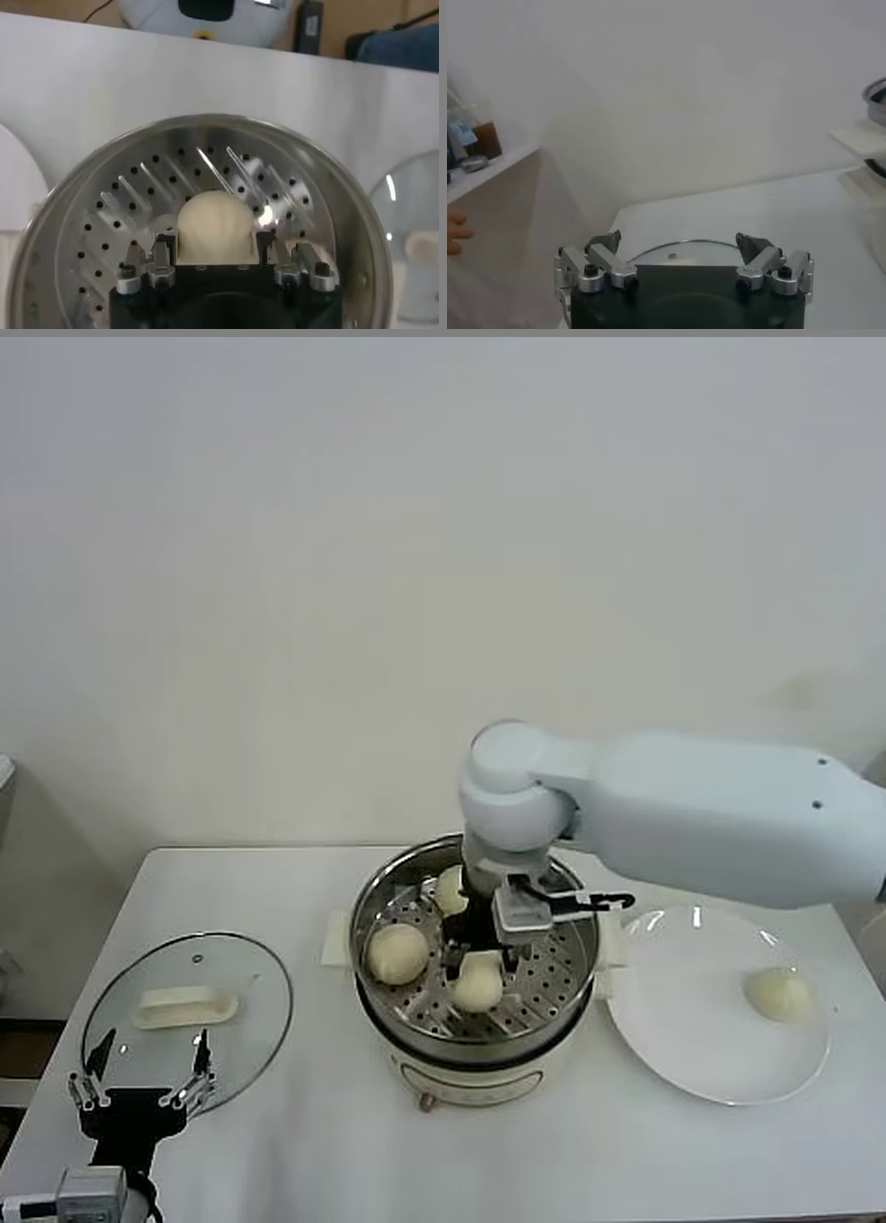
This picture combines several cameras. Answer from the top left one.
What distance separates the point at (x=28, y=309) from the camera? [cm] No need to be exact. ~22 cm.
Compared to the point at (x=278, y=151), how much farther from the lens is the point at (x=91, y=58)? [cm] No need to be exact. ~10 cm.
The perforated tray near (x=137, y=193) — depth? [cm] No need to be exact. ~27 cm.
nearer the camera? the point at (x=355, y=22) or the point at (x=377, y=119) The point at (x=377, y=119).
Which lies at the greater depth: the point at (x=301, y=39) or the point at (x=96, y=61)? The point at (x=301, y=39).
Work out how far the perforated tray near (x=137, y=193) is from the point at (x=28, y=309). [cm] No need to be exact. ~12 cm.
